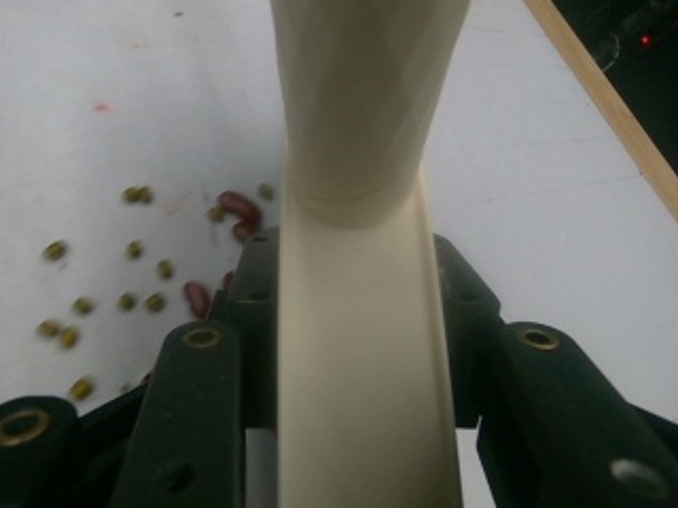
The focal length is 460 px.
From the lens, the handle at (357, 350) is about 8 cm away.
Of point (547, 382) and point (248, 265), the one farther from the camera is point (248, 265).
The depth of point (674, 64) is 147 cm.
A straight line from the handle at (357, 350) to point (674, 64) would be 183 cm long.
The distance from the camera to point (452, 454) is 7 cm.
From where the picture was taken, point (246, 322) is about 8 cm away.
Along the camera's viewing axis, point (320, 339) is 8 cm out.
